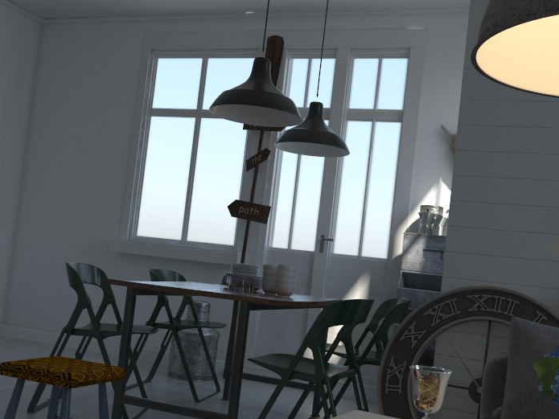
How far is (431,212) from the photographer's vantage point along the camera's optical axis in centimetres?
625

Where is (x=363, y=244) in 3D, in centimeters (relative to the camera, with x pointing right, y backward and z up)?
(80, -676, -34)

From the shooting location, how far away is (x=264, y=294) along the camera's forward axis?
15.8 feet

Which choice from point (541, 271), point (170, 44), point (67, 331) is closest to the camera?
point (541, 271)

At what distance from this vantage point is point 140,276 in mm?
7549

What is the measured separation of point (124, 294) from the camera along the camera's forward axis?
759 cm

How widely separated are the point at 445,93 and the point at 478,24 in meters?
2.43

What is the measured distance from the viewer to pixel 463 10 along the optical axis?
659 centimetres

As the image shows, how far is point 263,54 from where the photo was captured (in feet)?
24.0

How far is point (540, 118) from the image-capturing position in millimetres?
3984

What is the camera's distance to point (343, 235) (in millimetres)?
6843

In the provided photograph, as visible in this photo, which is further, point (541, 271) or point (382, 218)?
point (382, 218)

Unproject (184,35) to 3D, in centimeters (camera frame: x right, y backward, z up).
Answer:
(-101, -768, 184)

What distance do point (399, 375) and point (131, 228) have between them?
14.5 ft

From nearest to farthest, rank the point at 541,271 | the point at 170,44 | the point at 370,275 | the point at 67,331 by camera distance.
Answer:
the point at 541,271 → the point at 67,331 → the point at 370,275 → the point at 170,44

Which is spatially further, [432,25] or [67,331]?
[432,25]

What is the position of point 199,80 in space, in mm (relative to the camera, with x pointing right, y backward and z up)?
(-841, -7630, 1368)

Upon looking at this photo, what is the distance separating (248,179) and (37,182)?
264 cm

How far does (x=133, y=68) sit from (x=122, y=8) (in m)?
0.63

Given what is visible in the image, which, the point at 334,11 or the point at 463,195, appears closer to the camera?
the point at 463,195

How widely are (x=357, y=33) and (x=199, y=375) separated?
141 inches

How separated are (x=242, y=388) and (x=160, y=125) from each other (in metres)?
3.01

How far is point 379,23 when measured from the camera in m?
6.90
